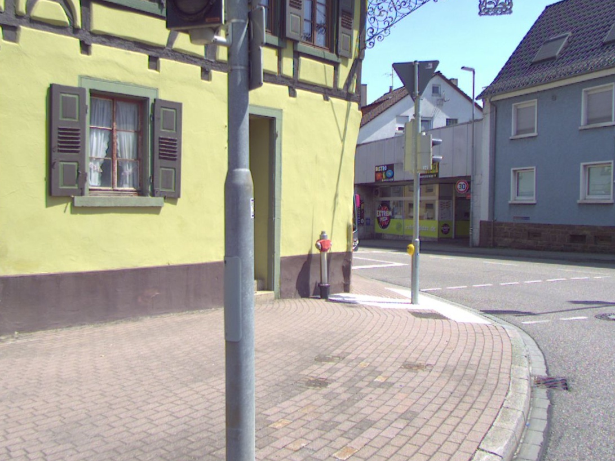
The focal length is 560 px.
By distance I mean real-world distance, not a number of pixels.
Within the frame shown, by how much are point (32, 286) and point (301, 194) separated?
5093 millimetres

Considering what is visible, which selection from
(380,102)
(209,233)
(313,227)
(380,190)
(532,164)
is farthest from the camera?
(380,102)

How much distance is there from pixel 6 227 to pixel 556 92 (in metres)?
22.2

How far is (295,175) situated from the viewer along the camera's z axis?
33.4ft

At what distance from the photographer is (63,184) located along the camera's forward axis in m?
6.87

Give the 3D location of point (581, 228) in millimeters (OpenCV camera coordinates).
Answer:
(10274, -99, 22535)

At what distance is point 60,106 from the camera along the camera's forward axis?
6824mm

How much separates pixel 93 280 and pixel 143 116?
2.40m

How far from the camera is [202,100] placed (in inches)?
337

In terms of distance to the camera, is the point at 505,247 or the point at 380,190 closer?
the point at 505,247

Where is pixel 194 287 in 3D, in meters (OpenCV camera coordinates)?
(-1.76, 0.85, 8.51)

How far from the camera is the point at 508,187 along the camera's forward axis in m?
25.7

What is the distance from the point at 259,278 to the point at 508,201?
18.5 metres

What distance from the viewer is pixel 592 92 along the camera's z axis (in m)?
22.2

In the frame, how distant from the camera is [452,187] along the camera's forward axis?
32314mm

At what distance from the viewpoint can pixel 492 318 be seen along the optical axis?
9.24 metres

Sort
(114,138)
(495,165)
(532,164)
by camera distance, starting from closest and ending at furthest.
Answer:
(114,138)
(532,164)
(495,165)

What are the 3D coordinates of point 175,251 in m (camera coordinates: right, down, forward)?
(-2.00, 0.30, 8.29)

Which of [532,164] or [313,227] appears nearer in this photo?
[313,227]

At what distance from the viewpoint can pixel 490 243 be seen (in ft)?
86.6

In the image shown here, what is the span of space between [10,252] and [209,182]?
321 cm

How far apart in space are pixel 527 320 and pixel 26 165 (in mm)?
7557

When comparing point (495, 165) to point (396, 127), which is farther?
point (396, 127)
